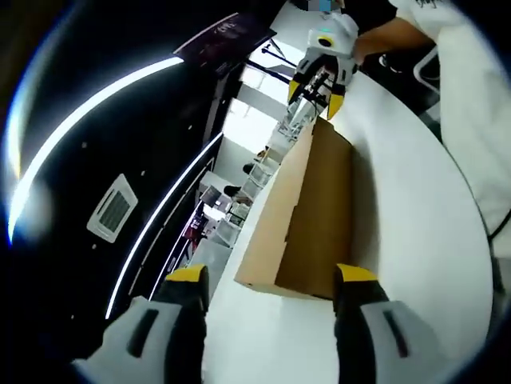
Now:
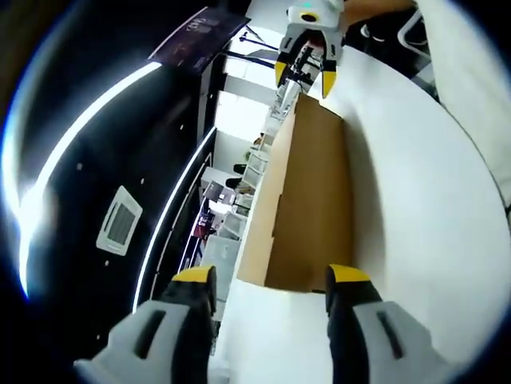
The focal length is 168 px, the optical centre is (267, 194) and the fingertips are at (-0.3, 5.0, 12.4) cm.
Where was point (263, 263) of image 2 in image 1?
[272, 265]
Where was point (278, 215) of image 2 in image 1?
[291, 223]
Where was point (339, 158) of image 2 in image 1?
[345, 180]
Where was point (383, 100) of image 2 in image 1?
[391, 131]
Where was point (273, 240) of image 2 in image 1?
[286, 244]
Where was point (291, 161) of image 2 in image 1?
[306, 176]
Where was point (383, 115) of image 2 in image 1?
[390, 146]
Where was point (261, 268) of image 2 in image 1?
[270, 269]
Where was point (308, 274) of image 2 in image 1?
[310, 278]
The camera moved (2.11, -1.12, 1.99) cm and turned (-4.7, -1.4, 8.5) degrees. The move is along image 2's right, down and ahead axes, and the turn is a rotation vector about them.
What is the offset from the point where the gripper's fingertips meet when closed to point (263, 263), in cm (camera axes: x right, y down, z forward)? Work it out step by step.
Match in image 1: (272, 265)
Lens distortion: too large to triangulate
Depth by eye ≈ 13.9 cm
Right of the camera ≈ -0.4 cm
Down from the camera ≈ 6.1 cm
Offset = (right, down, depth) - fingertips = (-0.4, 6.1, 13.9) - (-0.3, 5.0, 12.4) = (-0.1, 1.1, 1.5) cm
Between the fingers? maybe
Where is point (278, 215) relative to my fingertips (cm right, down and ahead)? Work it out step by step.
Match in image 1: (291, 223)
Lens distortion: small
With the camera's turn undone = (291, 223) rotated by (4.7, 1.4, -8.5) degrees = (298, 205)
Shift in x = 298 - 278 = 20 px
Pixels from centre = 298 - 267 = 31 px
Depth = (focal length * move right - pixels from centre * move ahead) / shift = (168 * 2.11 - 31 * 1.99) / 20 = (354.48 - 61.69) / 20 = 292.79 / 20 = 14.6 cm
Right of the camera = (x - centre x) * depth / focal length = (278 - 267) * 14.6 / 168 = 1.0 cm
Down from the camera = (y - centre y) * depth / focal length = (215 - 194) * 14.6 / 168 = 1.8 cm
Offset = (right, down, depth) - fingertips = (1.0, 1.8, 14.6) - (-0.3, 5.0, 12.4) = (1.3, -3.2, 2.2) cm
Between the fingers? no
